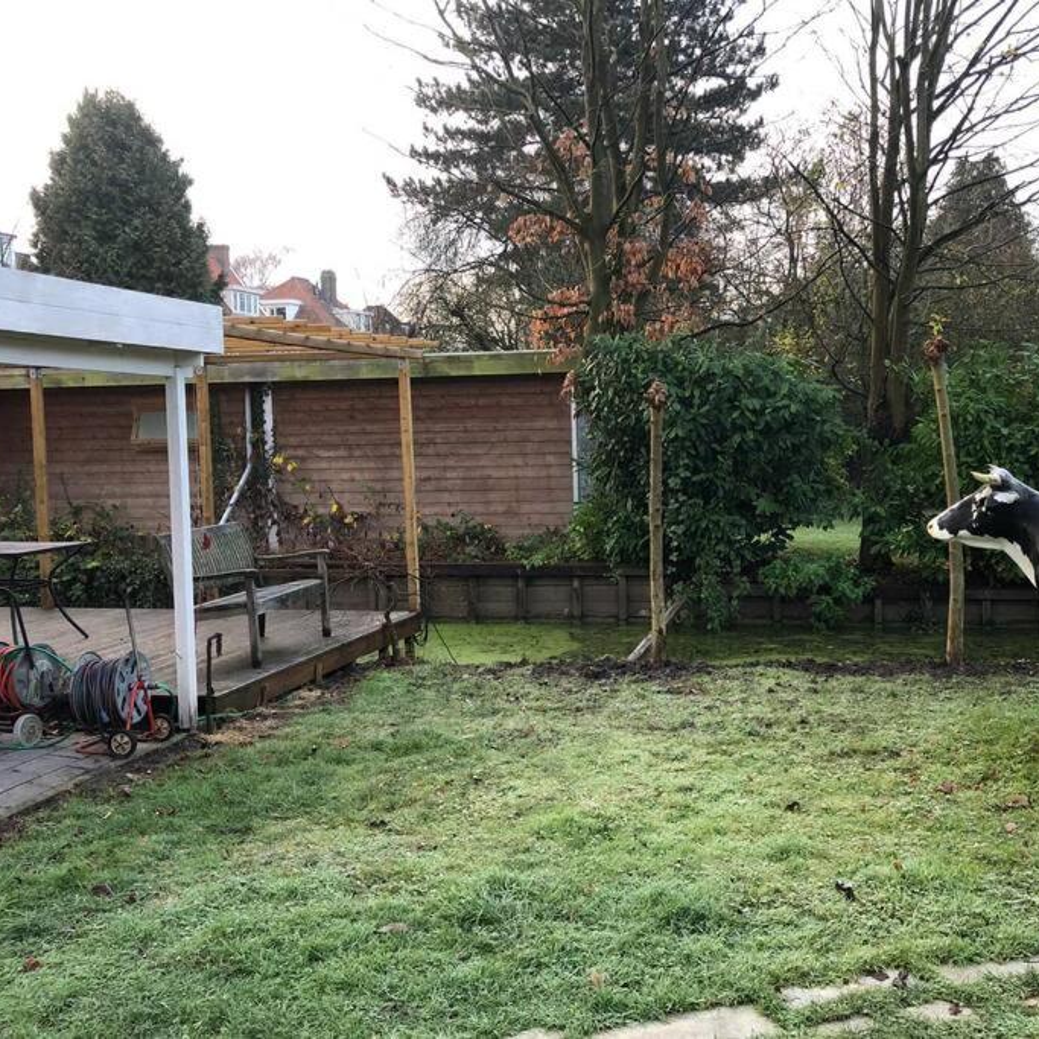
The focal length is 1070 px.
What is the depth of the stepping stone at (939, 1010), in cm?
274.8
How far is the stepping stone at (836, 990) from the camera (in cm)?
287.5
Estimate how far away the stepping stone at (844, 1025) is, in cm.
269.7
